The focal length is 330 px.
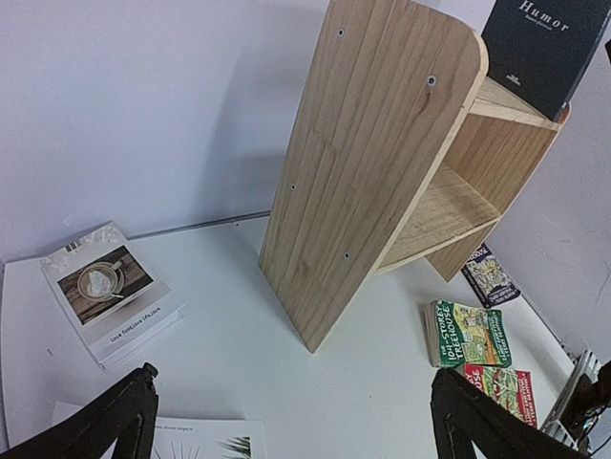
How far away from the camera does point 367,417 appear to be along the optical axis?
42.9cm

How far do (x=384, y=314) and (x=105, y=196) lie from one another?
551 millimetres

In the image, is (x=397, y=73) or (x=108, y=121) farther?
(x=108, y=121)

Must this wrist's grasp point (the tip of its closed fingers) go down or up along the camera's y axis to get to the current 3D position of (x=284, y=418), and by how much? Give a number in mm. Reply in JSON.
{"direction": "down", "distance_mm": 221}

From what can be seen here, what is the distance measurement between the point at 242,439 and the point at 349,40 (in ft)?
1.541

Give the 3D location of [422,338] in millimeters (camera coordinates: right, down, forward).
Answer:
(239, 215, 561)

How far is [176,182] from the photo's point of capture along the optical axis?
0.559 meters

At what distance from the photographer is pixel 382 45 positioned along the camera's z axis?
26.5 centimetres

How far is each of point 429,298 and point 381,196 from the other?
427 millimetres

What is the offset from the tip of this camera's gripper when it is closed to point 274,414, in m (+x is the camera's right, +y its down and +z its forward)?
(-0.031, 0.215, 0.312)

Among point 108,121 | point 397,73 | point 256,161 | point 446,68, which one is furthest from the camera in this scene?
point 256,161

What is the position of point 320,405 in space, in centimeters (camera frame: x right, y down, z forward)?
(3.5, 26.8, 43.0)

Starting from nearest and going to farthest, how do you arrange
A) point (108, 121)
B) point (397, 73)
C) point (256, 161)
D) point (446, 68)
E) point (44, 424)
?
point (446, 68)
point (397, 73)
point (44, 424)
point (108, 121)
point (256, 161)

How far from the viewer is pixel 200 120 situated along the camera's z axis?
50.1 cm

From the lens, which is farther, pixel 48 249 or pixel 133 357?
pixel 48 249

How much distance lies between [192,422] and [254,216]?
0.449 meters

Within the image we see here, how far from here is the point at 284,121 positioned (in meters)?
0.591

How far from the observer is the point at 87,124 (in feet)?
1.314

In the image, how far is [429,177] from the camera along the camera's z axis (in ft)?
0.874

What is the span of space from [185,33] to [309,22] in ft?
0.671

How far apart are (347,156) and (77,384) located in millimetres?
470

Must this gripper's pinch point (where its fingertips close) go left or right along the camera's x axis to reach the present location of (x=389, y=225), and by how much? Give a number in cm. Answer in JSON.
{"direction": "right", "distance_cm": 9.1}

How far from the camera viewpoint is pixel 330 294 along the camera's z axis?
41.7 cm

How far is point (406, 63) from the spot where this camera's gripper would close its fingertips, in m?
0.266

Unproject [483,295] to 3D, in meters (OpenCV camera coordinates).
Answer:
(0.438, 0.165, 0.665)

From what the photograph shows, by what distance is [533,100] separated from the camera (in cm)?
39.7

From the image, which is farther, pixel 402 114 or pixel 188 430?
pixel 188 430
